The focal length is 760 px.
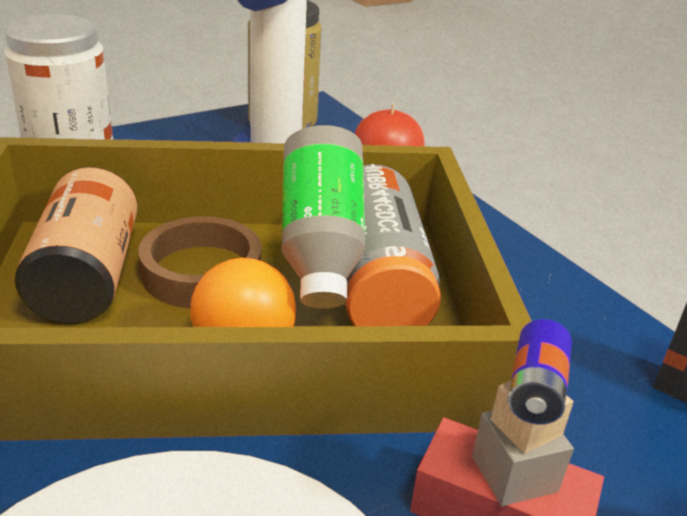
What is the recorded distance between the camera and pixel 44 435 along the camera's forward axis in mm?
452

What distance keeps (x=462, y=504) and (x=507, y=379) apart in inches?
3.41

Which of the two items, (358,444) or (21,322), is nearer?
(358,444)

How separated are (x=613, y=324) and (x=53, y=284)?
414mm

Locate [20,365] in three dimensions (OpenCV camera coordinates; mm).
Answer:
(-180, 60, 421)

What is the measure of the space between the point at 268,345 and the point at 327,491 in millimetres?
86

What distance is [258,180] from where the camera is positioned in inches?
25.40

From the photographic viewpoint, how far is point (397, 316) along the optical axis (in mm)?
529

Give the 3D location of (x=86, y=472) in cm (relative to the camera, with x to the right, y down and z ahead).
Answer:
(-14.0, 11.7, 41.2)

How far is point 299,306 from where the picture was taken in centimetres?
57.4

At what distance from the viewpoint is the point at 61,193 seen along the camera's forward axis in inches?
22.40

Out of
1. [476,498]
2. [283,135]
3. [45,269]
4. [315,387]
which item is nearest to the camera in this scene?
[476,498]

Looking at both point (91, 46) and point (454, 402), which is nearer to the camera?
point (454, 402)

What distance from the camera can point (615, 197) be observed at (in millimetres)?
2245

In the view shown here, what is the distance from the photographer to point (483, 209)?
72.4 centimetres

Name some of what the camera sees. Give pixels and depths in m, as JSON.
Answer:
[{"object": "jar", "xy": [57, 77], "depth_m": 0.638}, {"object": "battery", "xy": [540, 372], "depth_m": 0.349}]

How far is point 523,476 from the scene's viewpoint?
0.382m

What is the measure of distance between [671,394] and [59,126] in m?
0.536
